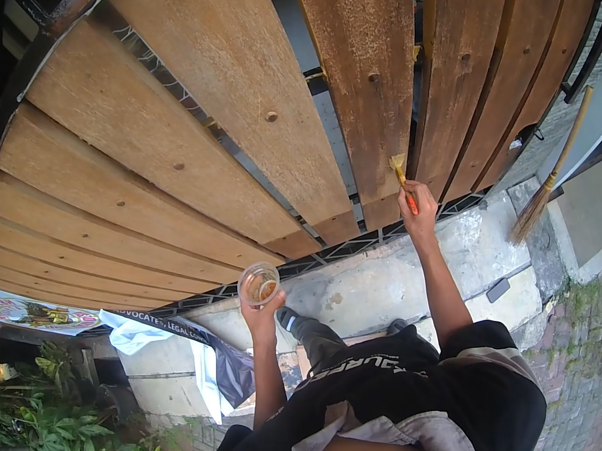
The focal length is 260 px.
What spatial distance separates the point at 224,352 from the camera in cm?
148.4

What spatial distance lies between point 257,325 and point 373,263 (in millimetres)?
1035

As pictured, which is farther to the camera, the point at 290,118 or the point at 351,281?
the point at 351,281

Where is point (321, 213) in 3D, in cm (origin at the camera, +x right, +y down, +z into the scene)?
(5.8, -3.5, 72.8)

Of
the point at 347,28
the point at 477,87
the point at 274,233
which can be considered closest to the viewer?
the point at 347,28

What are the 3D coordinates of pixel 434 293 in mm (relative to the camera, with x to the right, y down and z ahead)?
(252, 130, 437)

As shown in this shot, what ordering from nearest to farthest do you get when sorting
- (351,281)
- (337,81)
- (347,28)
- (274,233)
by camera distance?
(347,28) → (337,81) → (274,233) → (351,281)

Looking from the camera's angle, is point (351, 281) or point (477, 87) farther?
point (351, 281)

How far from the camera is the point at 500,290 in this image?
1.154 metres

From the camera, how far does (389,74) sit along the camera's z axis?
32.8cm

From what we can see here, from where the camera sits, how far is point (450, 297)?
0.406 meters

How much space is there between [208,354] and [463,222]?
179.0cm

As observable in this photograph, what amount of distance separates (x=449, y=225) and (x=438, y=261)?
1.014m

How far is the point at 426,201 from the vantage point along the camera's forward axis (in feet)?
1.564

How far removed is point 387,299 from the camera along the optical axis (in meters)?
1.320

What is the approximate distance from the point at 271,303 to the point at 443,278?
0.332m

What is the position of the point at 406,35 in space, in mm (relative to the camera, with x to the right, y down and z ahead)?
(136, -258, 260)

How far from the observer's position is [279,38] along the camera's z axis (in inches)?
9.52

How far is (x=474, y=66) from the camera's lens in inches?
12.30

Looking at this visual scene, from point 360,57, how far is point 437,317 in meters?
0.459

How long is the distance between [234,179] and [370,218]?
1.824 feet

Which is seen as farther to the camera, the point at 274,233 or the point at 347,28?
the point at 274,233

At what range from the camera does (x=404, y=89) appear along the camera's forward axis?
14.15 inches
